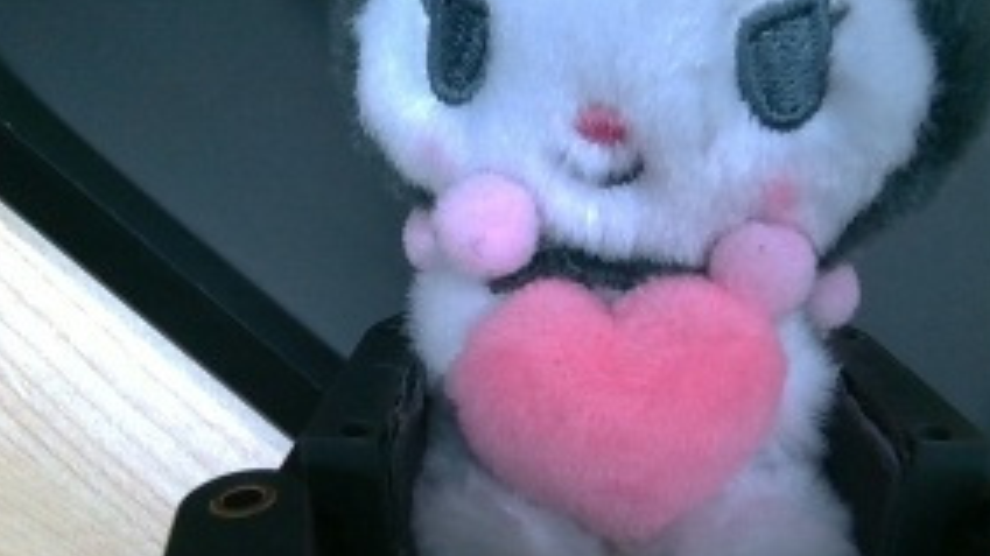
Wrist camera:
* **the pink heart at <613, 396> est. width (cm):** 2.4
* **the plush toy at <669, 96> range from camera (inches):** 2.4
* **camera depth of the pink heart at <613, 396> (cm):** 6.0
